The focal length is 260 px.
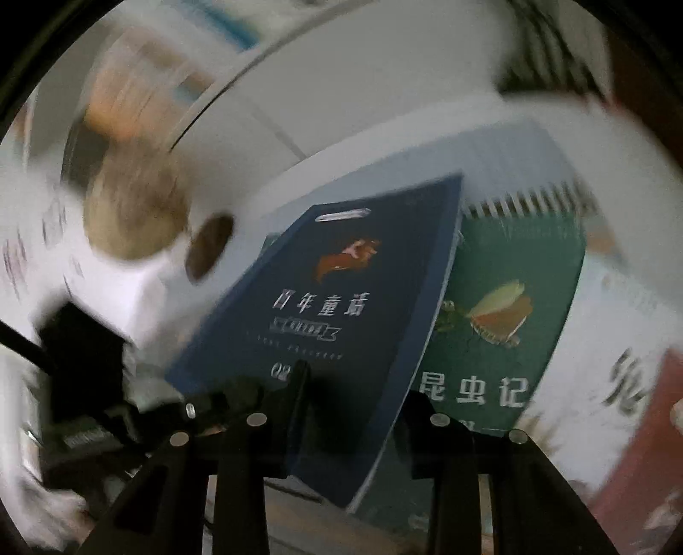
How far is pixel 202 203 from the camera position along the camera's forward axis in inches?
17.18

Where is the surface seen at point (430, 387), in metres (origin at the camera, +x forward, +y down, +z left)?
(0.147, 0.051, -0.051)

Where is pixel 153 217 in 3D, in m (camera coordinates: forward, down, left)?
(0.260, -0.109, 0.246)

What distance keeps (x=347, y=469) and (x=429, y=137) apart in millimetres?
299

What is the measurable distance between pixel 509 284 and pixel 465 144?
0.153 m

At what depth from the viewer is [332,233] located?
0.703 feet

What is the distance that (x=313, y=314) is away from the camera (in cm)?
15.7

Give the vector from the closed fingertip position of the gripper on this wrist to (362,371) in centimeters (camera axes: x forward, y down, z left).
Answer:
(-1.2, -0.5, -0.7)

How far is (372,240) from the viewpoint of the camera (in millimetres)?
184

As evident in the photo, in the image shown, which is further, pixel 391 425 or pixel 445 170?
pixel 445 170

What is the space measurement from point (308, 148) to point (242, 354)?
32.6 centimetres

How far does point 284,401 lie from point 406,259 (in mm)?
107

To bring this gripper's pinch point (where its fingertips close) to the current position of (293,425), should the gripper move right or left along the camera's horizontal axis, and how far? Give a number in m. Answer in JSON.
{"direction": "left", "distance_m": 0.018}

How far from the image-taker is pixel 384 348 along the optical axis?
0.120 m

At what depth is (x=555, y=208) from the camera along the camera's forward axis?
0.137 metres

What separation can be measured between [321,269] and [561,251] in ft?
0.553

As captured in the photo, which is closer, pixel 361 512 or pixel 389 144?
pixel 361 512

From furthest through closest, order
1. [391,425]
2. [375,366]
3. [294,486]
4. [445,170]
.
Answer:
1. [445,170]
2. [294,486]
3. [375,366]
4. [391,425]

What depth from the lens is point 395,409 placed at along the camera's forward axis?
0.319 ft

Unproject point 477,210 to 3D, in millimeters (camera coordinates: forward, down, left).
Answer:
(174, -70, -101)

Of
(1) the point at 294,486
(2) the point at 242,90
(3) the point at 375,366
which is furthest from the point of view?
(2) the point at 242,90

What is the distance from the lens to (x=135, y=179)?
0.715 feet

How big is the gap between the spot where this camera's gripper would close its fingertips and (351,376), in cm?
1.2

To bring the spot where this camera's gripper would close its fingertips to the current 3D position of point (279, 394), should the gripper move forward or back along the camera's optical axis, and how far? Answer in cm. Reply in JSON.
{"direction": "back", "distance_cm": 3.6}

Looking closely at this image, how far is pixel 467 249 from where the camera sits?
167mm

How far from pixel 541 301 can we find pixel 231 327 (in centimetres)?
20.3

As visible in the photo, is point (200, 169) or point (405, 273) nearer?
point (405, 273)
